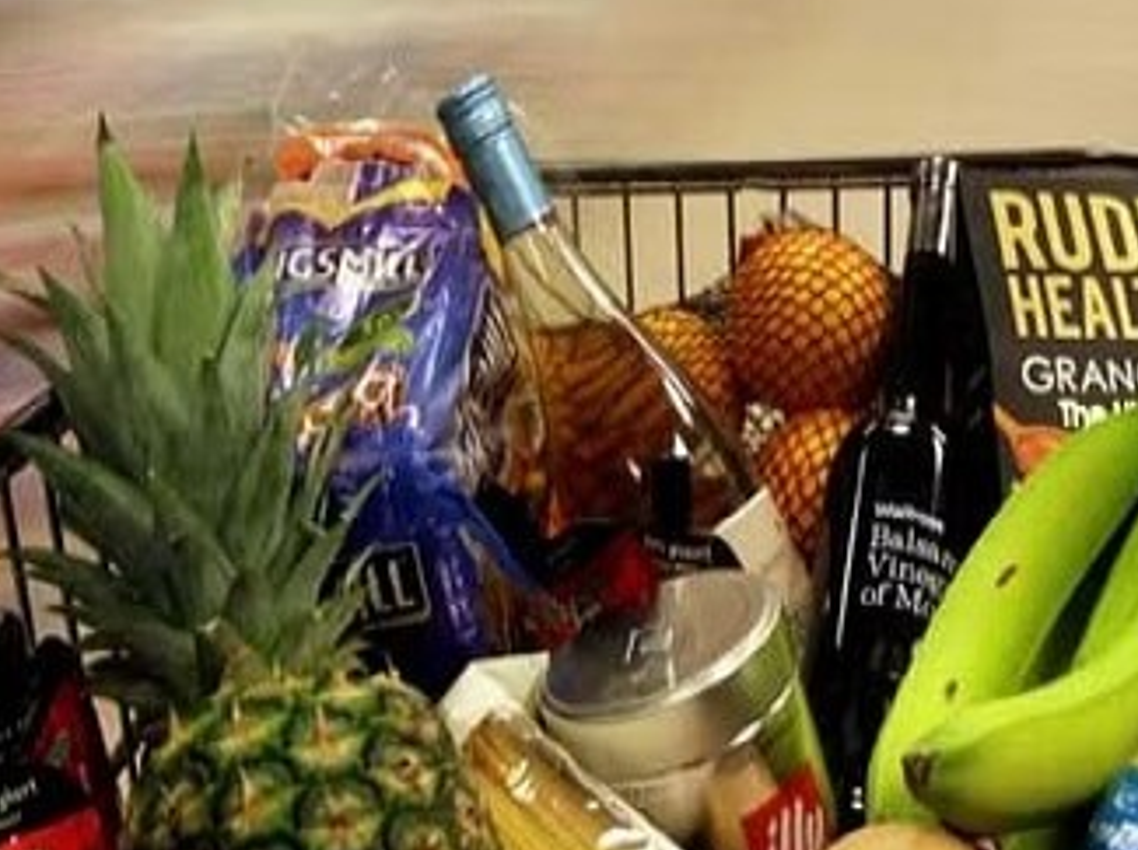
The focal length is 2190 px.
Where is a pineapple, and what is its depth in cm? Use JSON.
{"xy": [278, 816], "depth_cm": 50.5}
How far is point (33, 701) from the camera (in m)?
0.578
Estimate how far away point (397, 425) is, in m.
0.692
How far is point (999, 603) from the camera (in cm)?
68.3
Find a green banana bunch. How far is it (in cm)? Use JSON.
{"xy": [1122, 592], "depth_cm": 69.0}
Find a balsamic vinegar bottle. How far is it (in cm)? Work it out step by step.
Position in the image: (901, 491)
Edge pixels: (845, 820), (950, 162)
Size in pixels = sqrt((950 - 845)^2 + (820 - 162)^2) = 666 px
Physical size ≈ 22.0 cm
Depth = focal length * physical size / size in pixels = 2190 * 22.0 / 666 = 72.3 cm
